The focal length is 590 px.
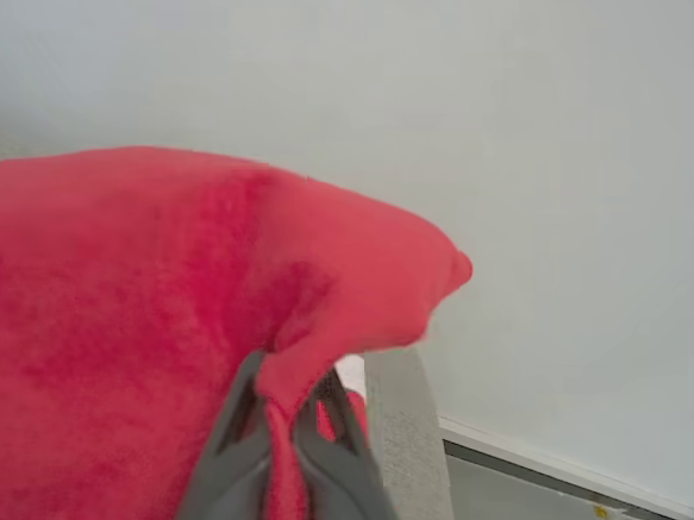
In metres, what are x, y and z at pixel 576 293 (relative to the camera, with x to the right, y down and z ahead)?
(0.188, 0.028, 0.498)

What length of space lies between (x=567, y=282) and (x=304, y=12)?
292 mm

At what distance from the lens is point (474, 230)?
457 mm

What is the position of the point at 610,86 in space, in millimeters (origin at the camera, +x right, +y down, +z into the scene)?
(158, -103, 383)

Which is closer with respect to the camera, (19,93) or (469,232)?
(19,93)

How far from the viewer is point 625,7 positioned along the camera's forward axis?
35.3 cm

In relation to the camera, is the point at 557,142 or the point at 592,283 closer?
the point at 557,142

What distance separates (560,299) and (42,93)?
420 mm

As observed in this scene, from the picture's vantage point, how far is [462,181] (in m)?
0.43

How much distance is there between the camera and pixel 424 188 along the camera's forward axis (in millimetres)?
432

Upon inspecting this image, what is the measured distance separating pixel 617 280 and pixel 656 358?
0.12m

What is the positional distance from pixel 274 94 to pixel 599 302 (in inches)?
12.44

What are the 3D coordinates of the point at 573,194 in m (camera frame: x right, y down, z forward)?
(0.158, -0.045, 0.435)

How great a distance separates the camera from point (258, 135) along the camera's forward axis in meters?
0.41

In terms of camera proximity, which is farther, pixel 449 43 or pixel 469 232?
pixel 469 232

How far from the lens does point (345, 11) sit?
35.4 cm

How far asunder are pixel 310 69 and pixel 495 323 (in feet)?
0.91

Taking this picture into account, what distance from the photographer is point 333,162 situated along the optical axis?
1.374ft

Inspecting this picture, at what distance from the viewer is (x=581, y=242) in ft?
1.52

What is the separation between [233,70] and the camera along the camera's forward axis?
0.38 m

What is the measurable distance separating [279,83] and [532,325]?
304mm
